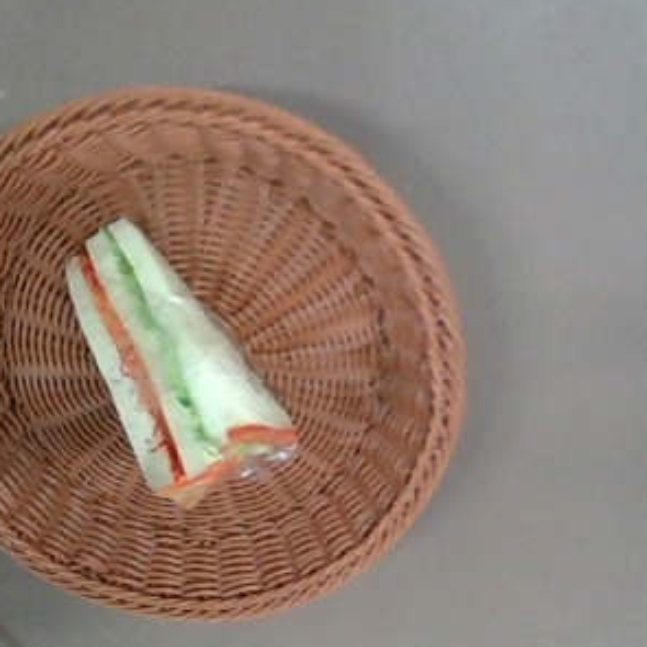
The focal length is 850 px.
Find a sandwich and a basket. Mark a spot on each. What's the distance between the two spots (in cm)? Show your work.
Sandwich: at (172, 367), depth ≈ 39.4 cm
Basket: at (378, 477), depth ≈ 48.4 cm
Offset across the image ≈ 11.7 cm
Depth offset = 48.4 - 39.4 = 9.0 cm
Straight-line distance = √(offset across the image² + depth offset²) = √(11.7² + 9.0²) = 14.8 cm
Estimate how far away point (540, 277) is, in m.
0.467
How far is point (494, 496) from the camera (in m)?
0.526
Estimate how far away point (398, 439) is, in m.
0.474
